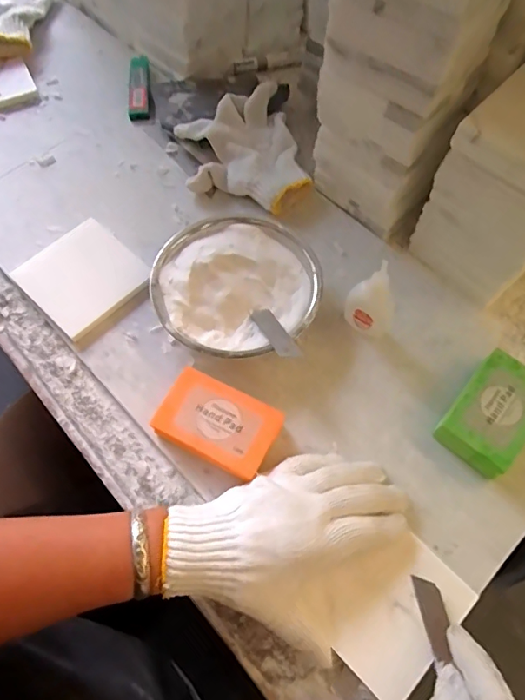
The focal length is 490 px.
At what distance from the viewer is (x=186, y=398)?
1.305ft

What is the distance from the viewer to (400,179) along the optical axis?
0.448 meters

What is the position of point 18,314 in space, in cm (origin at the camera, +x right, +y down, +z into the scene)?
(-23.9, -3.4, 47.9)

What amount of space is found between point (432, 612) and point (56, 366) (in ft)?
1.225

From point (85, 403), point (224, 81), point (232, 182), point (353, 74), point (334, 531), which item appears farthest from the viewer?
point (224, 81)

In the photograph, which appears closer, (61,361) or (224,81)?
(61,361)

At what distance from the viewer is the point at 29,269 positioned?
1.593 feet

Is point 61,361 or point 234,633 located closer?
point 234,633

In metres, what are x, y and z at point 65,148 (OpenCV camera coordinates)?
(-0.232, -0.237, 0.576)

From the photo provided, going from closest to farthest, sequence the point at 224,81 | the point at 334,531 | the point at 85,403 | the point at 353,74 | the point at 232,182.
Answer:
1. the point at 334,531
2. the point at 353,74
3. the point at 85,403
4. the point at 232,182
5. the point at 224,81

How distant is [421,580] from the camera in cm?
35.9

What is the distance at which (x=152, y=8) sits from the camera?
23.14 inches

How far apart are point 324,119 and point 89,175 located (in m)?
0.270

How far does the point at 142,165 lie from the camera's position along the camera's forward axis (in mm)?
559

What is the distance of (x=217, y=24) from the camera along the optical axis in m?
0.591

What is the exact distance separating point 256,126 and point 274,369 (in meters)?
0.296

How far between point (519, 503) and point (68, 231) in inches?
19.40

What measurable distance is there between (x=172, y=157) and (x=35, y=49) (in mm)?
290

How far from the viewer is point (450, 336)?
46.9cm

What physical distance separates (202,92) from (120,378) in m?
0.387

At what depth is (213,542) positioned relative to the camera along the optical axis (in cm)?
32.9

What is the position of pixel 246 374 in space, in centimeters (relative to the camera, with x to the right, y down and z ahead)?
(-1.4, 2.2, 43.8)

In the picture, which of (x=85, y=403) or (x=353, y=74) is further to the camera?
(x=85, y=403)
